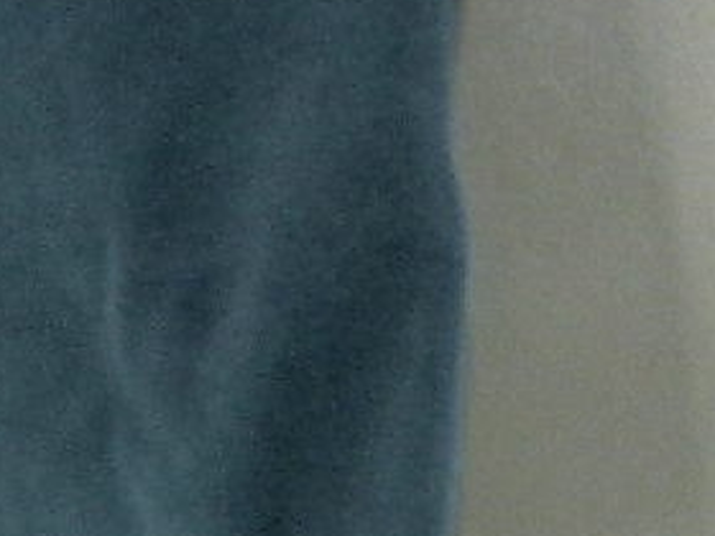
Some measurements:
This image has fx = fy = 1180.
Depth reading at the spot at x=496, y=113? 152 mm
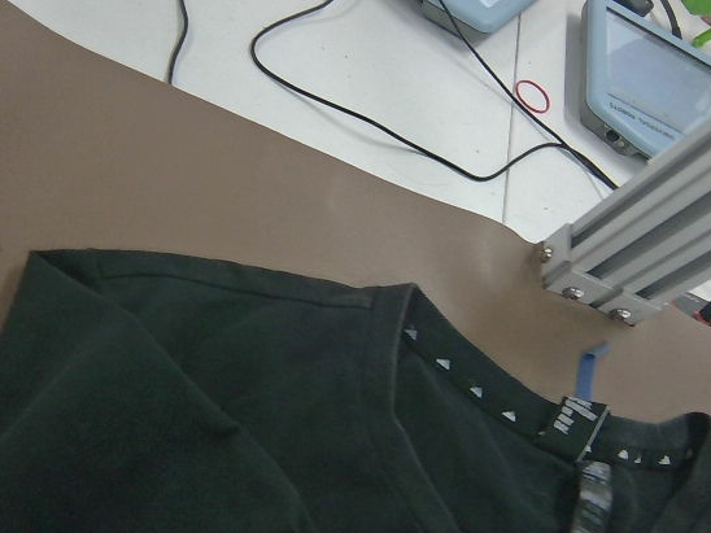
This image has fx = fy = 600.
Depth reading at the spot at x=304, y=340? 259 mm
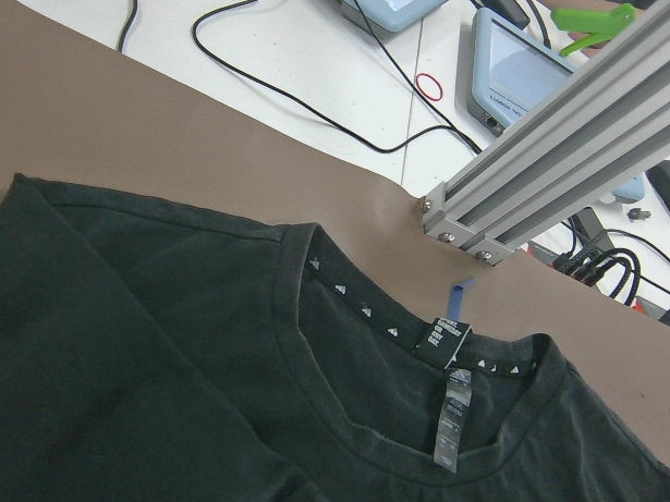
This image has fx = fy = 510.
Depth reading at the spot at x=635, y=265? 467 mm
